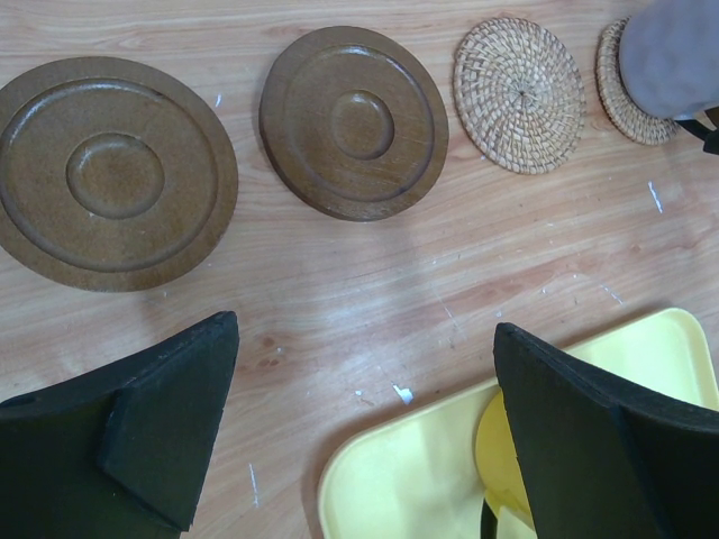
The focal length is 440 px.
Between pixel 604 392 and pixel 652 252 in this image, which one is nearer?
pixel 604 392

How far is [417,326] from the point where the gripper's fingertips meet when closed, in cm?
11.5

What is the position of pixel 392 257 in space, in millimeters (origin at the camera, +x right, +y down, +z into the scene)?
(15, -9, 257)

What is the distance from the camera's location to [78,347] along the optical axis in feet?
0.66

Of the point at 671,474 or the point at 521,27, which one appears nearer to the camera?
the point at 671,474

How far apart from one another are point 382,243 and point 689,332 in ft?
0.84

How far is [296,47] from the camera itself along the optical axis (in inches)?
9.19

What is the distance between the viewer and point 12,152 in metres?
0.19

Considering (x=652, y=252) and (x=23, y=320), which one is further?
(x=652, y=252)

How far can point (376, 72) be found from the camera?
25.0 centimetres

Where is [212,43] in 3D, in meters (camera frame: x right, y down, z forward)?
(-0.081, -0.121, 0.228)

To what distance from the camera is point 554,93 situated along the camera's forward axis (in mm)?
300

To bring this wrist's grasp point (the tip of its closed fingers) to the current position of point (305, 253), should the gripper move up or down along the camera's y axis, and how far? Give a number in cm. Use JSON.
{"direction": "up", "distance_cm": 3.0}

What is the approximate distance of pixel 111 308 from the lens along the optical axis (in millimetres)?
205

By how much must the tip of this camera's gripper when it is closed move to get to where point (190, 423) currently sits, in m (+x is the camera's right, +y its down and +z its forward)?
(-0.044, 0.020, -0.038)

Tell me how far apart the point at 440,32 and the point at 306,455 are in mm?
266

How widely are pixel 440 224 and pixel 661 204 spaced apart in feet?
0.65

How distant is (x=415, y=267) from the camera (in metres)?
0.26

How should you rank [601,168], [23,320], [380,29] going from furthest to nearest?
[601,168], [380,29], [23,320]

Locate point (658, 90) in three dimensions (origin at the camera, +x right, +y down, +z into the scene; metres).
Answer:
(0.204, -0.128, 0.302)

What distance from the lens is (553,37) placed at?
0.992ft

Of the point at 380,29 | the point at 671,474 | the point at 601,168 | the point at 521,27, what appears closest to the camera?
the point at 671,474

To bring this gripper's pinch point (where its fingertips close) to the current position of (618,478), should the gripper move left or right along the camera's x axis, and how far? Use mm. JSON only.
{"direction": "right", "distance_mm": 44}

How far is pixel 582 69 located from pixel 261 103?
0.786ft

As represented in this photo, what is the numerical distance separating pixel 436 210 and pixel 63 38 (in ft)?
0.69

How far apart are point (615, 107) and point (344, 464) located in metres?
0.31

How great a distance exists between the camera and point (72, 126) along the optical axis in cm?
19.7
